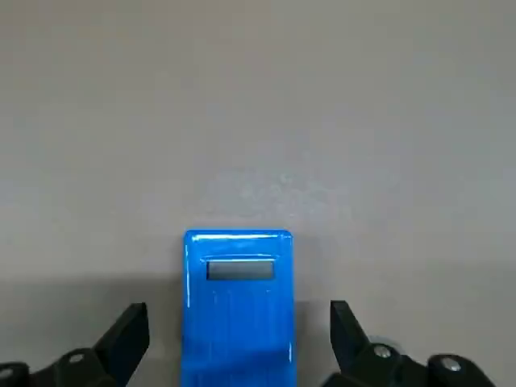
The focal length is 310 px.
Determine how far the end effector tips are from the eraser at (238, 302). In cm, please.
about 1.3 centimeters

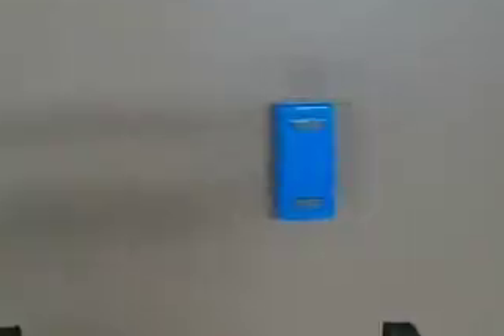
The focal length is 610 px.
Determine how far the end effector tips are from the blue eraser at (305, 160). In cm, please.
about 40.8 centimeters

